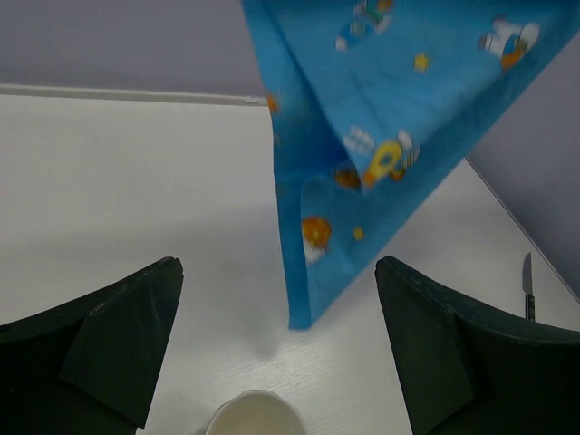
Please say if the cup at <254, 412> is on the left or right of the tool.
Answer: My answer: left.
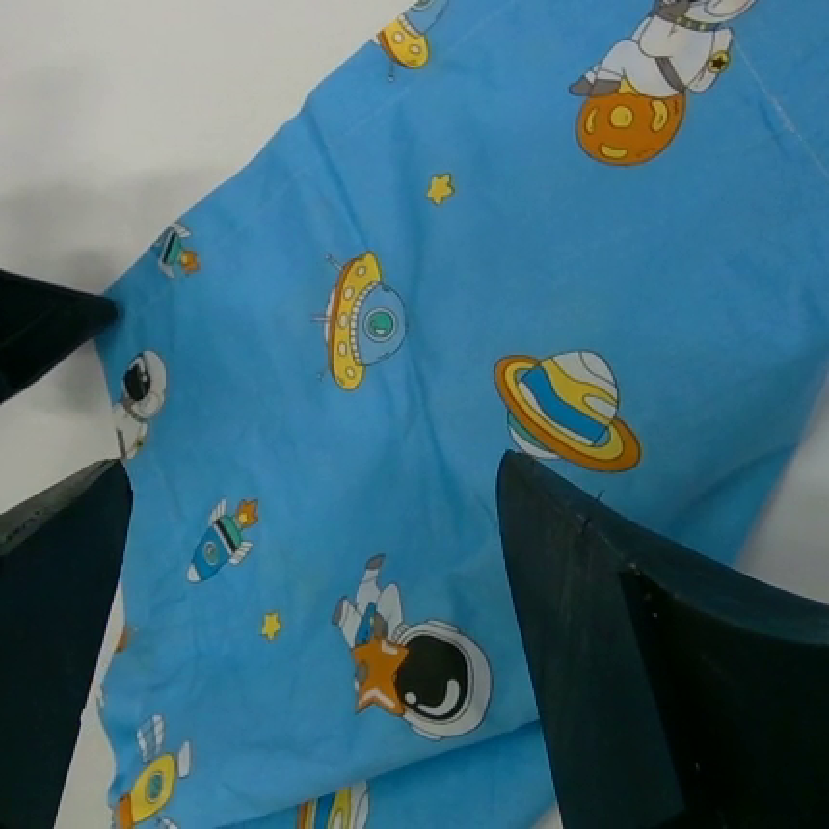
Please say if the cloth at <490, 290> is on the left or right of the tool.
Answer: My answer: right.
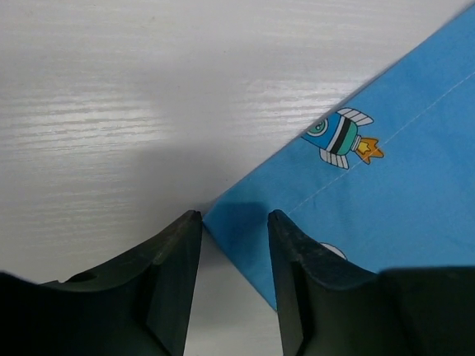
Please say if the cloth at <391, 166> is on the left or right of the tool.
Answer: My answer: right.
